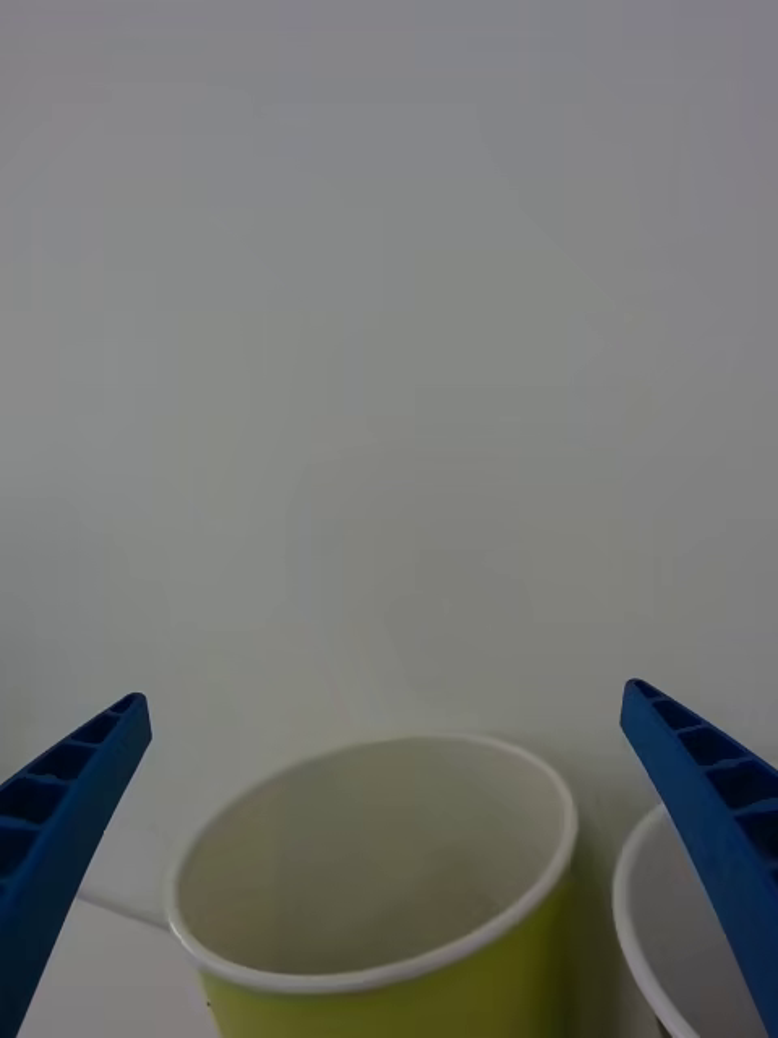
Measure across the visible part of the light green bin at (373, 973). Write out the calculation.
Actual span ~ 18.9 cm
Opposite edges: (172, 887), (566, 887)
Span in pixels = 566 - 172 = 394 px
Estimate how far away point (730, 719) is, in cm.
32.3
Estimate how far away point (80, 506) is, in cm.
56.3
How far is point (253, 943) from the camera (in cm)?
34.7
